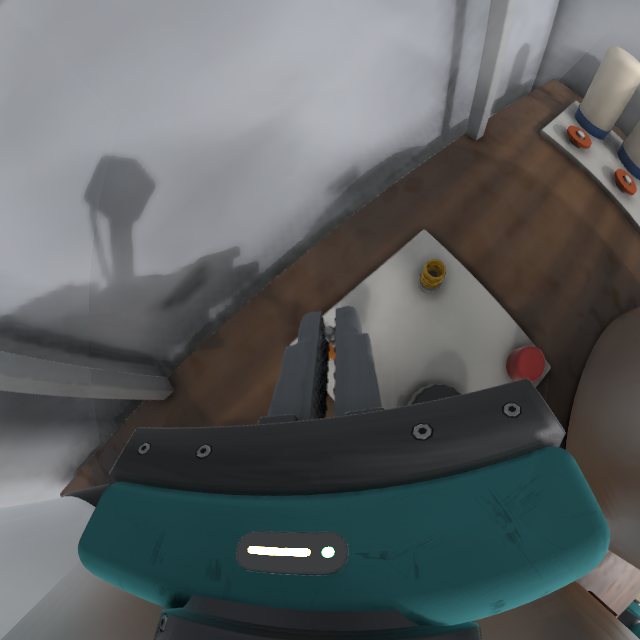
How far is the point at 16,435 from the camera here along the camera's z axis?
0.147m

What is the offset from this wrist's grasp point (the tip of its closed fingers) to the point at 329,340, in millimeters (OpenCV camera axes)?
(-2, 7, -8)

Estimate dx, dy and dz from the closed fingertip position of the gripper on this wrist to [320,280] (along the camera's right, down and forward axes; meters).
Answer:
(-0.006, -0.035, 0.081)

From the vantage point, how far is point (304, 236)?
266mm

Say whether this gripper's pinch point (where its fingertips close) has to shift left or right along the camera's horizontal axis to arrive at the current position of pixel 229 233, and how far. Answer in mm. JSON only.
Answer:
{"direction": "left", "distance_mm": 71}

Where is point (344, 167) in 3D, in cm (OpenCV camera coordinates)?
(2.0, -12.7, 22.2)

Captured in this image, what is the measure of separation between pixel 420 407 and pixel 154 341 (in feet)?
0.756

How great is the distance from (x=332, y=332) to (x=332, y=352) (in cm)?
4.8

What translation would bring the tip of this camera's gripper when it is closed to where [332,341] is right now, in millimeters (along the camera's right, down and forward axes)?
(0, 7, -9)

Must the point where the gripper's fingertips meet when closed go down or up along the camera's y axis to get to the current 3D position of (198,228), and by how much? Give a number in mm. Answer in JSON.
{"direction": "up", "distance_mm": 62}

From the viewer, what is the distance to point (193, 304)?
22.8 cm

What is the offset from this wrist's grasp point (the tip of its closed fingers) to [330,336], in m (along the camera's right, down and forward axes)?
(-0.002, 0.004, -0.018)

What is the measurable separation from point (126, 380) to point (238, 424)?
95mm

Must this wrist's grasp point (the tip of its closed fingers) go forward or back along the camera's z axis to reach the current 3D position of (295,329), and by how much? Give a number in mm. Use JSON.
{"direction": "forward", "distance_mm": 75}

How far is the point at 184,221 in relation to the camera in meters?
0.160

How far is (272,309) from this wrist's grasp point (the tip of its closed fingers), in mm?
95

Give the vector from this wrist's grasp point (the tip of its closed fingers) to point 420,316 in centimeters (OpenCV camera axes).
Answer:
(6.5, -0.6, 5.0)

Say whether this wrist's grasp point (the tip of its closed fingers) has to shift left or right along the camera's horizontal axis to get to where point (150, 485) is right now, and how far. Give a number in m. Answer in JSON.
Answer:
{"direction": "left", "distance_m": 0.048}

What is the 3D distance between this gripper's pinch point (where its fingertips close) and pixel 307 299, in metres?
0.083

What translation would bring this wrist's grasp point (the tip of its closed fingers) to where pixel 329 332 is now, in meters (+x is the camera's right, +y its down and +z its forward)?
(-0.002, 0.002, -0.019)
